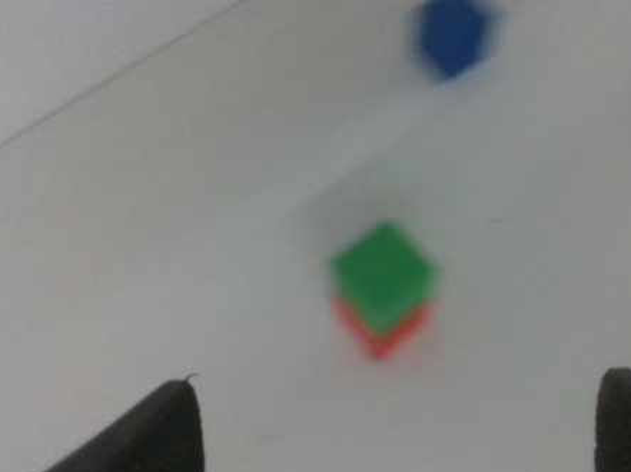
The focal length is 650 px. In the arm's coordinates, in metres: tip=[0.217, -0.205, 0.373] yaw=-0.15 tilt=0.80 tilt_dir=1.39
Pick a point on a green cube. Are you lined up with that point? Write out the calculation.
Green cube: at (384, 272)
Spot straight below the gripper: below the picture
Offset right in the picture ≈ 0.006 m
Offset up in the picture ≈ 0.141 m
Picture right, in the arm's axes = (cos(yaw), sin(yaw)) = (cos(-0.15), sin(-0.15)) = (0.989, -0.149)
Picture up, in the arm's axes = (-sin(yaw), cos(yaw)) = (0.149, 0.989)
Move = offset right × picture right + offset up × picture up = 0.006 × (0.989, -0.149) + 0.141 × (0.149, 0.989) = (0.027, 0.139) m
Target = tip + move = (0.217, -0.205) + (0.027, 0.139) = (0.244, -0.066) m
Distance to move = √(0.027² + 0.139²) = 0.142 m
Lined up (within 0.02 m)? 0.142 ≥ 0.02, so no
